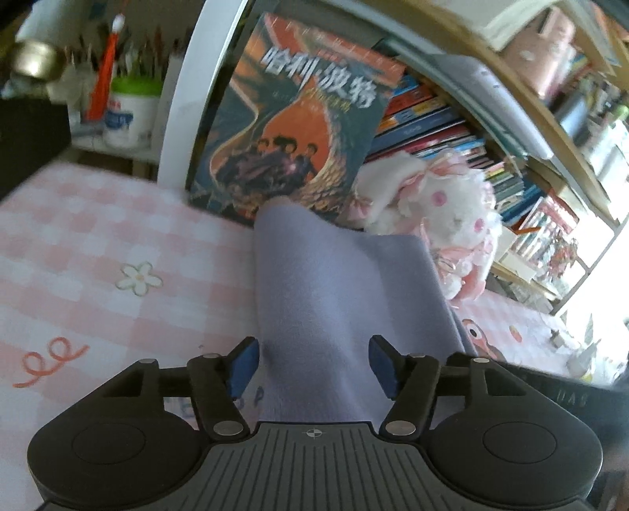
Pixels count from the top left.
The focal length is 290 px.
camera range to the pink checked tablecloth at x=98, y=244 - 21.0 cm
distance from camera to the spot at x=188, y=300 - 21.7 cm
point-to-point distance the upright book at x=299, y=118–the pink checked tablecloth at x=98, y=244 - 22.7 cm
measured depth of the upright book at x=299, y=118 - 26.8 cm
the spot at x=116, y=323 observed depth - 17.2 cm
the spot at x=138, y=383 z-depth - 7.7 cm
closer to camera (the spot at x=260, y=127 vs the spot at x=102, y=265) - the spot at x=102, y=265
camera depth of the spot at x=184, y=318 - 20.3 cm
